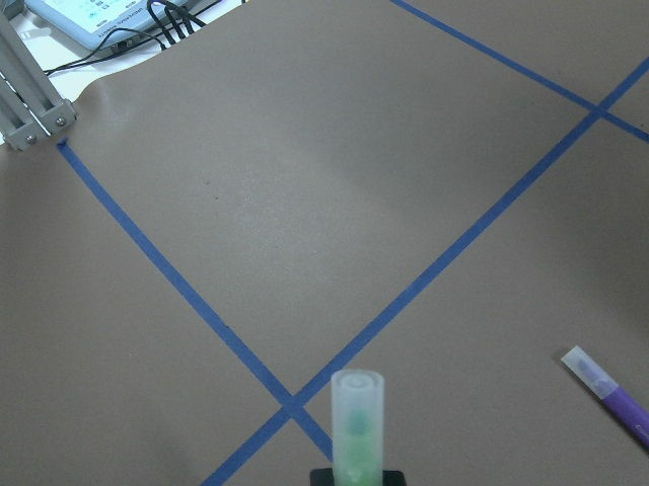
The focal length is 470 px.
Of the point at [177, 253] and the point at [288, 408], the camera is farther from the point at [177, 253].
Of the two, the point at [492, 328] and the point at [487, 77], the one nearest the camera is the point at [492, 328].
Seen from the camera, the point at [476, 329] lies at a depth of 35.3 cm.
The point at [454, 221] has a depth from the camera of 40.1 cm.
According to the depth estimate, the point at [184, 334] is 36.6 cm from the camera.
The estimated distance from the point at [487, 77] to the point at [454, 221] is 18.3 cm.
